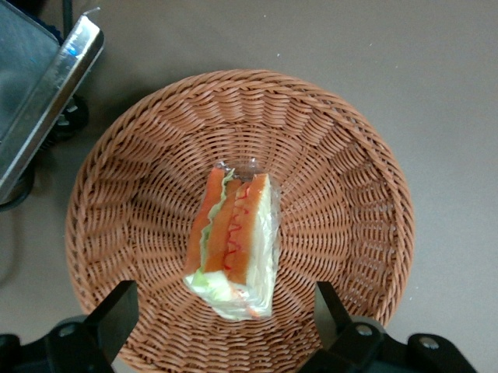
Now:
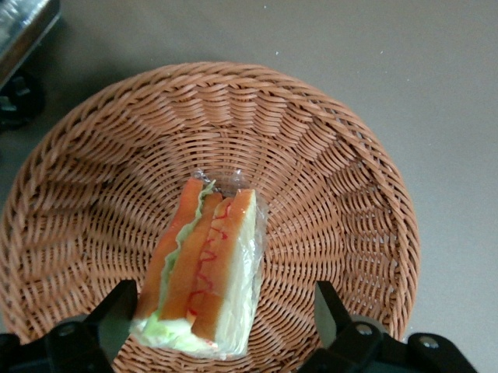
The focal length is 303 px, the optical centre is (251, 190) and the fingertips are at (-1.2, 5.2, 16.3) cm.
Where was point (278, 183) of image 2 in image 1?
[287, 167]
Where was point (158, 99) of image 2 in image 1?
[182, 105]
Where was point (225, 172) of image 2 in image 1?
[241, 161]
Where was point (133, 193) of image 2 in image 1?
[166, 185]
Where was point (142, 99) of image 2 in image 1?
[170, 106]
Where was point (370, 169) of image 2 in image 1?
[365, 149]
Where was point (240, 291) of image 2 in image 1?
[262, 255]
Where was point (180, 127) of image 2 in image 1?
[201, 126]
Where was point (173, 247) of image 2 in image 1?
[207, 222]
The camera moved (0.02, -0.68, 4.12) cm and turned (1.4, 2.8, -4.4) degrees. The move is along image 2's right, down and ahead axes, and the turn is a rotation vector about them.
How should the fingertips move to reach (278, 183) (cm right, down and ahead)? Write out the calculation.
In image 1: (287, 167)
Lens distortion: small
Corrected for the turn = (287, 167) rotated by (-1.4, -2.8, 4.4) degrees = (273, 177)
Shift in y = 177 - 183 = -6 px, too small to triangulate
Depth ~ 24.2 cm
Right of the camera = (x - centre x) * depth / focal length = (278 - 251) * 24.2 / 303 = 2.2 cm
Down from the camera = (y - centre y) * depth / focal length = (183 - 190) * 24.2 / 303 = -0.6 cm
From the fingertips = (right, down, depth) - fingertips = (2.2, -0.6, 24.2) - (-1.2, 5.2, 16.3) = (3.4, -5.8, 7.9) cm
Between the fingers? no
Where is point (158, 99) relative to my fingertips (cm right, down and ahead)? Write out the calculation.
In image 1: (182, 105)
Lens distortion: small, but the shift is too small to rely on once the turn is undone
Depth ~ 19.7 cm
Right of the camera = (x - centre x) * depth / focal length = (158 - 251) * 19.7 / 303 = -6.0 cm
Down from the camera = (y - centre y) * depth / focal length = (99 - 190) * 19.7 / 303 = -5.9 cm
From the fingertips = (right, down, depth) - fingertips = (-6.0, -5.9, 19.7) - (-1.2, 5.2, 16.3) = (-4.8, -11.1, 3.4) cm
Between the fingers? no
